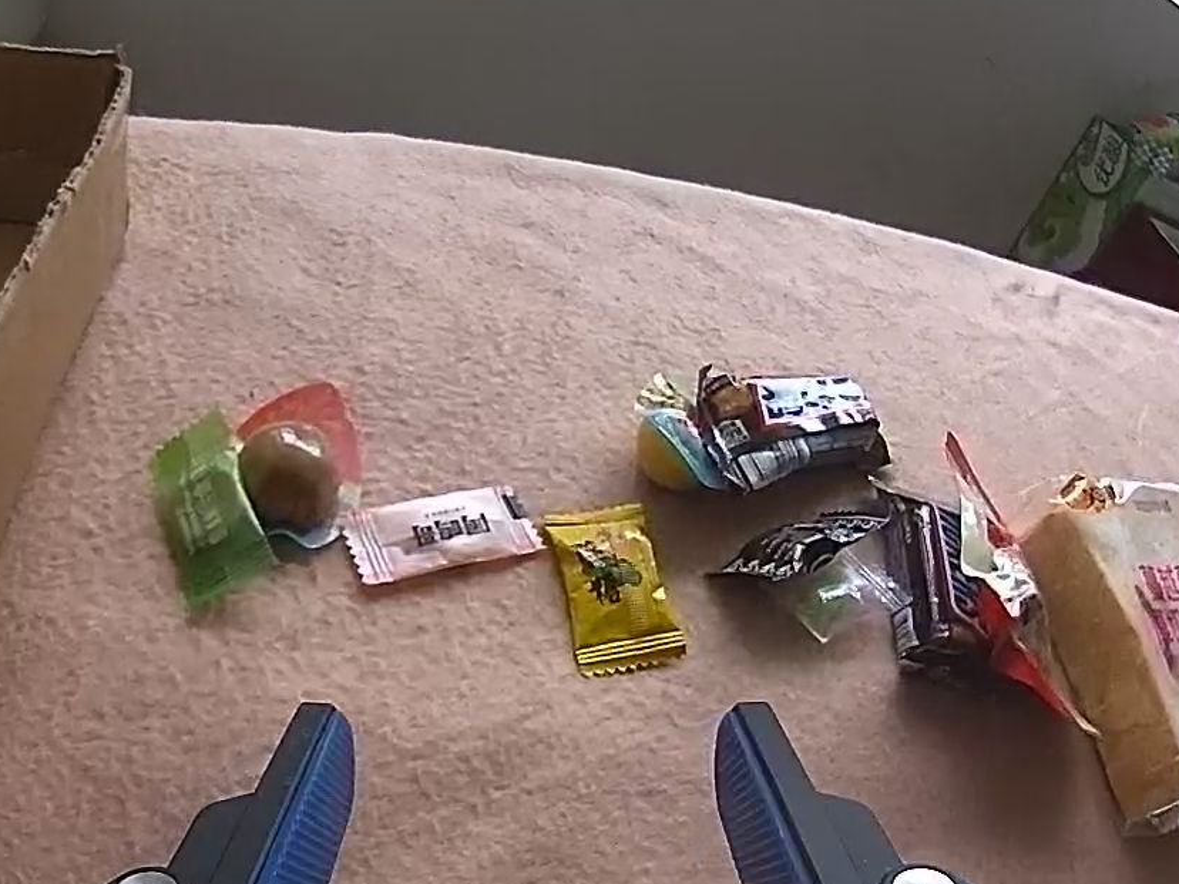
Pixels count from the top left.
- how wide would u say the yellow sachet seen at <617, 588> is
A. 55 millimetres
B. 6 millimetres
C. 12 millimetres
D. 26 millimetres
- D.
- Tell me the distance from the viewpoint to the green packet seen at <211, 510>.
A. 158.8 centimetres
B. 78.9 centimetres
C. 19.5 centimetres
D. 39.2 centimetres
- C.
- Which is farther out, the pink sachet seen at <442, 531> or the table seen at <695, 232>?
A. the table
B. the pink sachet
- A.
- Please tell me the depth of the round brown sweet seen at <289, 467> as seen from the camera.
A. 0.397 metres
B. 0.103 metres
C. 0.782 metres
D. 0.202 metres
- D.
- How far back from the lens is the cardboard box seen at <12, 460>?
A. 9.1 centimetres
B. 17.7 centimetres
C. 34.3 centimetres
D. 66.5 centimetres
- B.
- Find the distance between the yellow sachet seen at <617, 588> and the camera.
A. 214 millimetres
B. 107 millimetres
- A.
